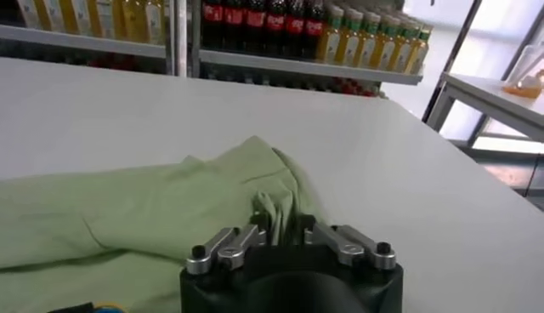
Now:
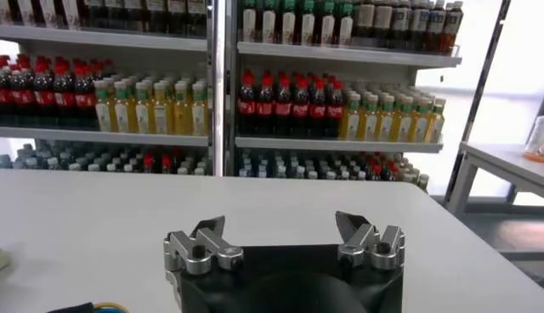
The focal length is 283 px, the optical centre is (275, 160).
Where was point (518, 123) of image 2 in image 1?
[494, 66]
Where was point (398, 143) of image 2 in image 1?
[377, 71]
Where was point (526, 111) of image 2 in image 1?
[505, 53]
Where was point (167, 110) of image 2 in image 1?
[113, 8]
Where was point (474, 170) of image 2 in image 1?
[451, 104]
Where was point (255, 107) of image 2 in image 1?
[223, 14]
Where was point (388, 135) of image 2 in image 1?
[369, 61]
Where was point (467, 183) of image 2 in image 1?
[442, 117]
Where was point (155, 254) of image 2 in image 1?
[70, 147]
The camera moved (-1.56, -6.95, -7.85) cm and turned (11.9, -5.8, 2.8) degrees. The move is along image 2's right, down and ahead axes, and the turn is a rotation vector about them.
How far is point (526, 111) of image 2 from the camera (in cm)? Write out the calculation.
Same point in image 1: (505, 53)
Lens distortion: small
Without the rotation = (505, 53) rotated by (-11.9, 5.8, -2.8) degrees = (536, 98)
Shift in y = 98 - 111 = -13 px
Pixels from centre = 98 - 160 = -62 px
Depth = (focal length * move down - pixels from centre * move ahead) / shift = (283 * (-6.95) - (-62) * (-7.85)) / (-13) = (-1966.85 - 486.7) / (-13) = -2453.55 / (-13) = 188.7 cm
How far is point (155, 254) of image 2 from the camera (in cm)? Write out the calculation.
Same point in image 1: (70, 147)
Lens distortion: small
Without the rotation = (70, 147) rotated by (-11.9, 5.8, -2.8) degrees = (109, 214)
Shift in x = 109 - 155 = -46 px
Pixels from centre = 109 - 275 = -166 px
Depth = (focal length * move right - pixels from centre * move ahead) / shift = (283 * (-1.56) - (-166) * (-7.85)) / (-46) = (-441.48 - 1303.1) / (-46) = -1744.58 / (-46) = 37.9 cm
